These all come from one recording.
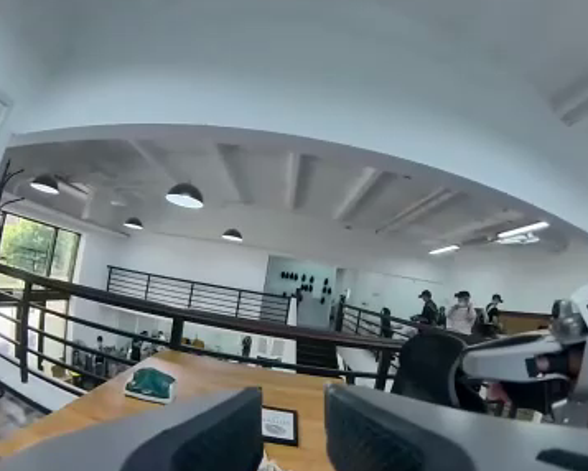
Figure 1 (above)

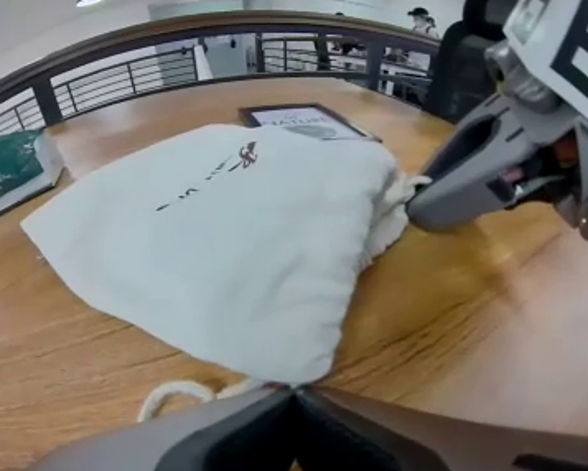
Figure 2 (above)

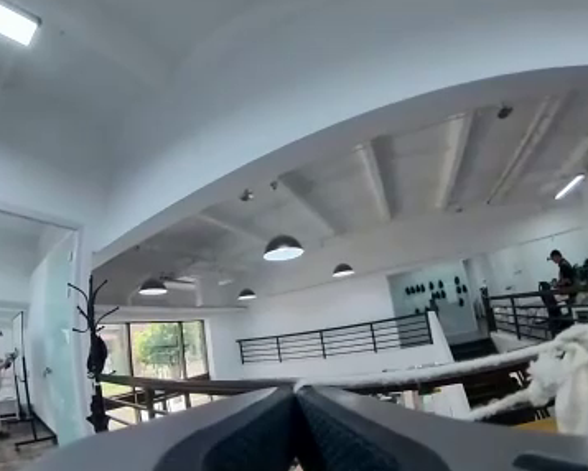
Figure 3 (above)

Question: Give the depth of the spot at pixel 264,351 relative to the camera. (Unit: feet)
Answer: Approx. 23.6 feet

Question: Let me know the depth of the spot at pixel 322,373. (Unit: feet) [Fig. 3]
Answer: Approx. 20.7 feet

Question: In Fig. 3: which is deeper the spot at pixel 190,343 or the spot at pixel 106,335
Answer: The spot at pixel 190,343

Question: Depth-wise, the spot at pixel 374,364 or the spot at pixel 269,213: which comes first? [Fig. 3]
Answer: The spot at pixel 269,213

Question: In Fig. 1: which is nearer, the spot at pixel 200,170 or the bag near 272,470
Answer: The bag near 272,470

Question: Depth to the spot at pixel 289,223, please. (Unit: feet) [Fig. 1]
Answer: Approx. 25.0 feet

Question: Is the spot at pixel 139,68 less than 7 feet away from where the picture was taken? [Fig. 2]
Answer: No

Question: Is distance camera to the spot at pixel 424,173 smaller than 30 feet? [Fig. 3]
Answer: Yes

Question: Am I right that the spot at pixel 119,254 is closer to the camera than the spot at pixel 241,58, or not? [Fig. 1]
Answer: No

